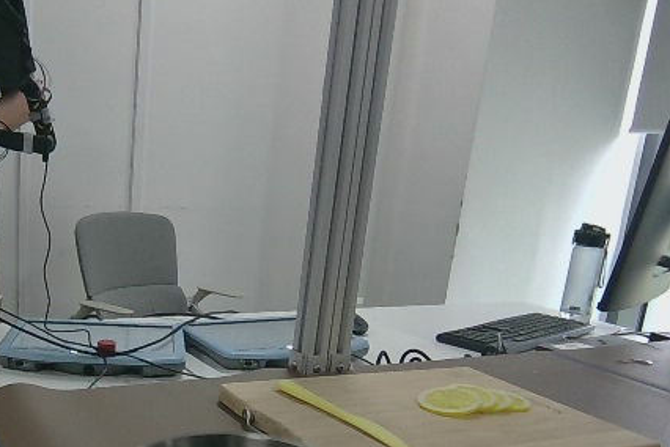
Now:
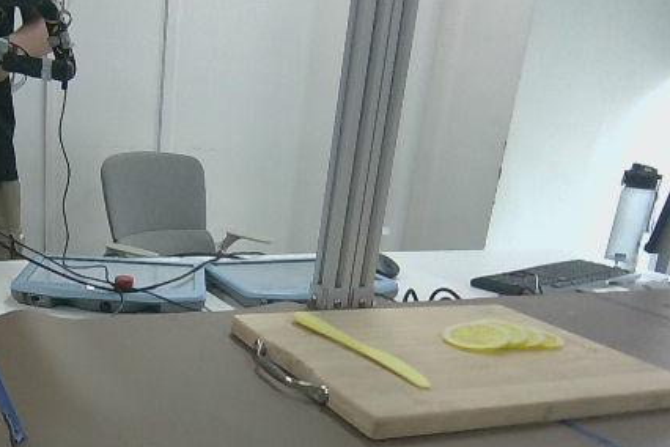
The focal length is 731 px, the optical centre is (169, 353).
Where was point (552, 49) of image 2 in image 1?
[501, 113]
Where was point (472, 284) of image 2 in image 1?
[438, 339]
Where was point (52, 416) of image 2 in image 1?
out of view
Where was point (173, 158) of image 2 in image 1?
[145, 217]
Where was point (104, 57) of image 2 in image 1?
[76, 122]
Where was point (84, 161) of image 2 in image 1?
[57, 221]
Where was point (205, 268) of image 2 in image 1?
[183, 329]
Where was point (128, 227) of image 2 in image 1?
[102, 284]
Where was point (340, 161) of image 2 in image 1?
[316, 237]
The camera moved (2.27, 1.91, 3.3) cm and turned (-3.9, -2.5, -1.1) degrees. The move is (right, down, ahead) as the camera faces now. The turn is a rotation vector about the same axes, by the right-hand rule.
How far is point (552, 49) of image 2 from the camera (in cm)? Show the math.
Match in image 1: (501, 113)
Lens distortion: small
Corrected for the turn = (501, 113) rotated by (3.9, 2.5, 1.1) degrees = (555, 58)
Disparity in y = 58 − 49 = 9 px, too small to triangulate
Depth by eye ≈ 237.1 cm
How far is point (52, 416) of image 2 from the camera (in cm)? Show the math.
Match in image 1: out of view, so can't triangulate
Depth by eye ≈ 50.8 cm
